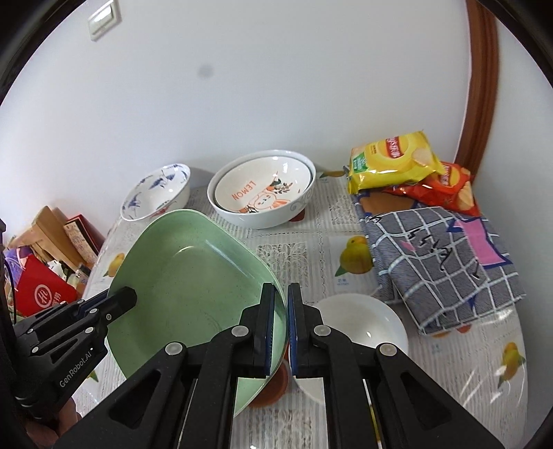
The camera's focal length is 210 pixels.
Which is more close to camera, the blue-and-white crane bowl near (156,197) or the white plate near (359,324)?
white plate
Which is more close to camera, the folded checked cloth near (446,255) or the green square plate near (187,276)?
green square plate
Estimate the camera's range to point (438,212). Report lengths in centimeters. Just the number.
27.7
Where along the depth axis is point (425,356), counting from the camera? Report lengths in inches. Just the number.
7.6
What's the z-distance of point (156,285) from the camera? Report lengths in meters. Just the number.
0.158
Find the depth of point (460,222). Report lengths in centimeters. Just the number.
25.3
